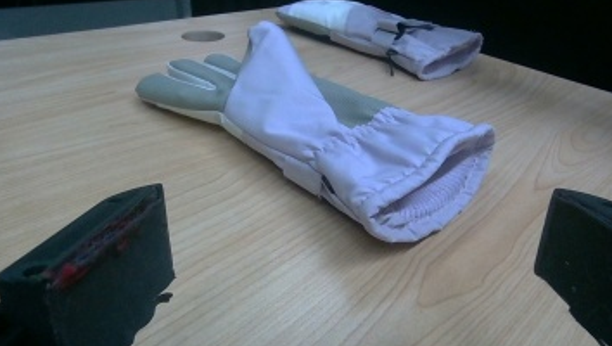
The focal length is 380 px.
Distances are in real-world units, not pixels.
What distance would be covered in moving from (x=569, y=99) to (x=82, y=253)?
16.33 inches

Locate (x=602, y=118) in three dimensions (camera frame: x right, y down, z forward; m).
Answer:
(0.257, -0.047, 0.316)

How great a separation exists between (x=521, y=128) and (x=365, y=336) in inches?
9.26

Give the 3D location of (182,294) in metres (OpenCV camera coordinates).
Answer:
(-0.050, 0.049, 0.150)

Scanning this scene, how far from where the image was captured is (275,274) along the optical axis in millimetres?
161

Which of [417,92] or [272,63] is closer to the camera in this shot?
[272,63]

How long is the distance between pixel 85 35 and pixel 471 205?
1.459ft

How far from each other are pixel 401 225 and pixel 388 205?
0.053 feet

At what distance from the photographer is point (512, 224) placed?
0.20m

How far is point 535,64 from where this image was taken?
47.0cm

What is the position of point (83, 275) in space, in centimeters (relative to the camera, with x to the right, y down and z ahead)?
(-3.6, 1.7, 6.2)

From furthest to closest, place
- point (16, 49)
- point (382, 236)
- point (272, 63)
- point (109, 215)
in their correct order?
point (16, 49)
point (272, 63)
point (382, 236)
point (109, 215)

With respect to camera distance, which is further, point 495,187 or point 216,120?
point 216,120

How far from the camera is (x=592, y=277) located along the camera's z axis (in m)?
0.07

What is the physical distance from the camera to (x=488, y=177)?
234 mm

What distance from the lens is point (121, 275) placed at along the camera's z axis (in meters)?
0.07

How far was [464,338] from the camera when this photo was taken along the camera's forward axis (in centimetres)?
14.0

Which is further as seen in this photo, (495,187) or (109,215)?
(495,187)

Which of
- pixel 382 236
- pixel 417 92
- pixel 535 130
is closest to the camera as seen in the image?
pixel 382 236

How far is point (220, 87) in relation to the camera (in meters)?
0.27

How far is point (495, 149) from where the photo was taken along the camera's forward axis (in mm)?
264

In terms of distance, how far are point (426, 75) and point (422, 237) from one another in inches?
9.01

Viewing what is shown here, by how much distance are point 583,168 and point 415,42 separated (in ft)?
0.63
